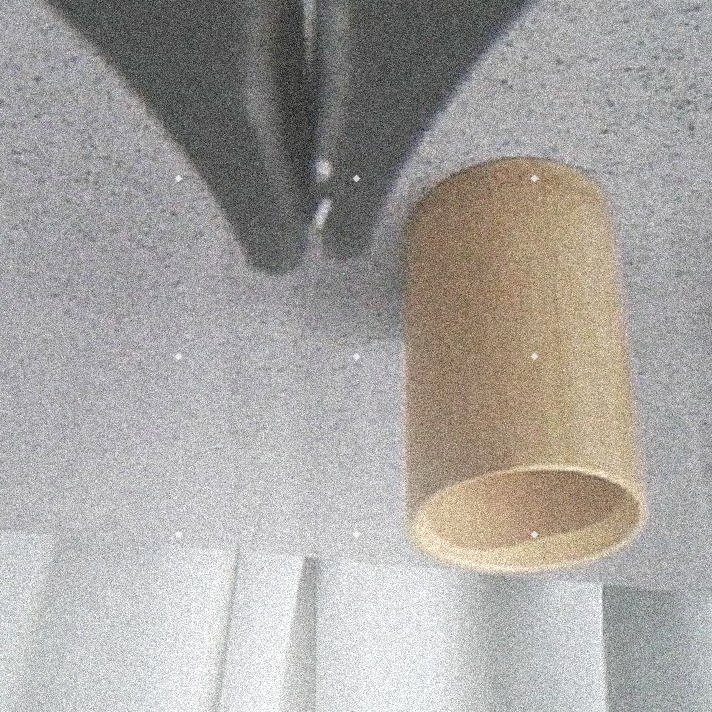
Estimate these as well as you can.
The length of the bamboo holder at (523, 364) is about 15 centimetres.
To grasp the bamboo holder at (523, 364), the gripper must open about 7 centimetres.
